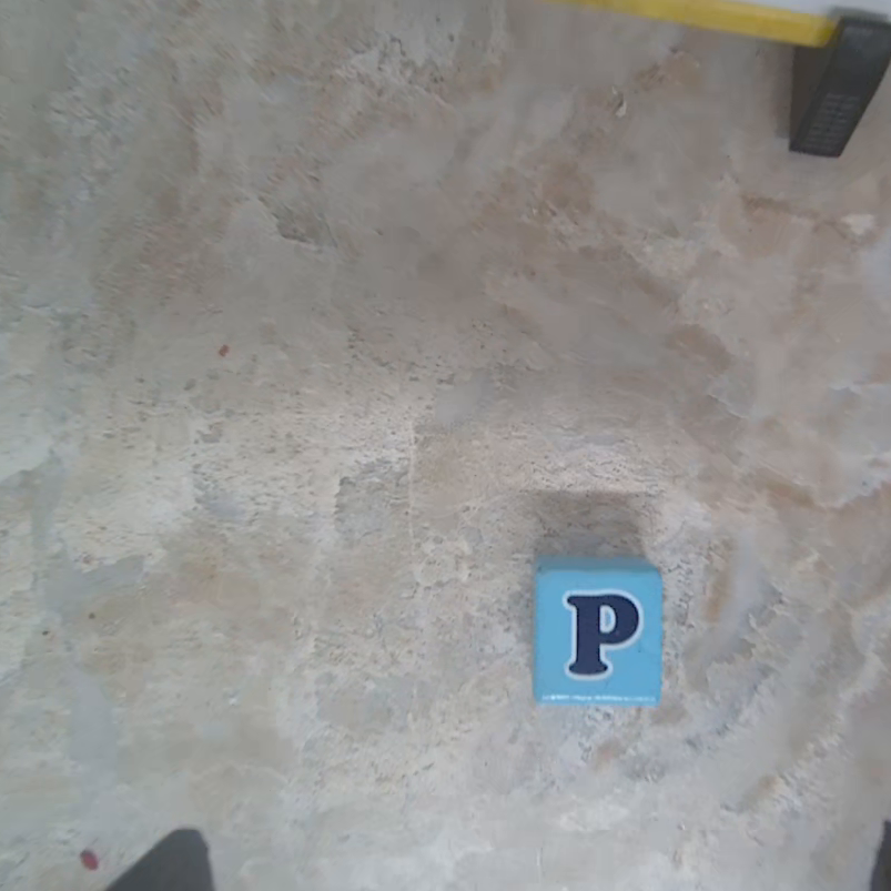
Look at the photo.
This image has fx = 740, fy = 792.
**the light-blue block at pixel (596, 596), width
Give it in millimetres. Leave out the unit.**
27

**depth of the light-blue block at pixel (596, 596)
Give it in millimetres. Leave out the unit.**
161

